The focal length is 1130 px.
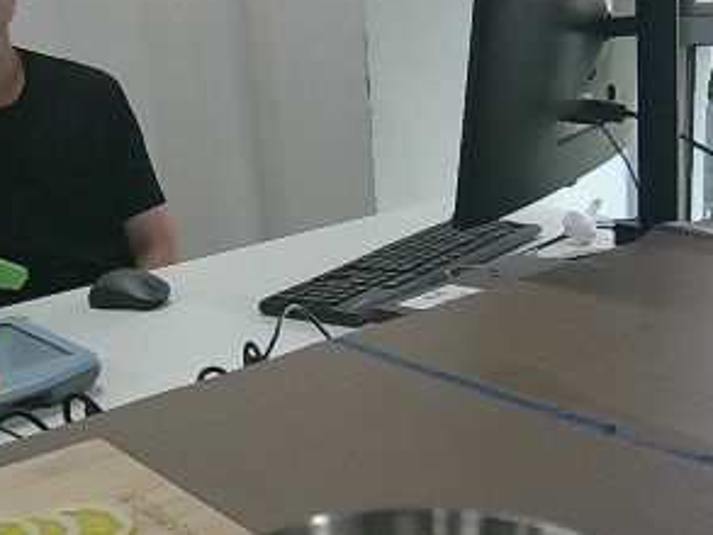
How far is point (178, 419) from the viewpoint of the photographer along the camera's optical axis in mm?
720

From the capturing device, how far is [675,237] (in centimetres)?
109.0

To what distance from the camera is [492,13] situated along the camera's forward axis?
984 millimetres

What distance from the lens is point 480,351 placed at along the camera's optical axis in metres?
0.809

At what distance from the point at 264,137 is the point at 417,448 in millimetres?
2117

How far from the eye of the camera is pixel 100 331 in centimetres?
127.2

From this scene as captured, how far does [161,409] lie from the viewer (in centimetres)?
73.7

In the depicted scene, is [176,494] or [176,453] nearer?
[176,494]

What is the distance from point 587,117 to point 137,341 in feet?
1.760

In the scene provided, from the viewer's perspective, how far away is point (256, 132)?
272.7cm

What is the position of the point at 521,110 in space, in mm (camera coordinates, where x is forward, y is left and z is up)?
(1072, -153, 144)

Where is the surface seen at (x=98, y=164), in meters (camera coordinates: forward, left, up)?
(1.763, 0.399, 0.159)

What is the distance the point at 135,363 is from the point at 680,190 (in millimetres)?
590

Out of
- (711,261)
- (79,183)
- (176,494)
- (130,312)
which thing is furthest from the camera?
(79,183)

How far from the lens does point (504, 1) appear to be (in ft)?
3.271

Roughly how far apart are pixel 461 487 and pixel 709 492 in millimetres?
126

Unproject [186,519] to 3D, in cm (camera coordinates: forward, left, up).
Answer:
(54.2, 8.3, -12.3)

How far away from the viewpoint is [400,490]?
598 millimetres

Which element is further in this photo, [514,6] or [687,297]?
[514,6]

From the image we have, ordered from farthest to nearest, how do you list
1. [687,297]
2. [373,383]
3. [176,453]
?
[687,297]
[373,383]
[176,453]

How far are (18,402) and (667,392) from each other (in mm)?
589

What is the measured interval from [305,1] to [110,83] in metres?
0.824
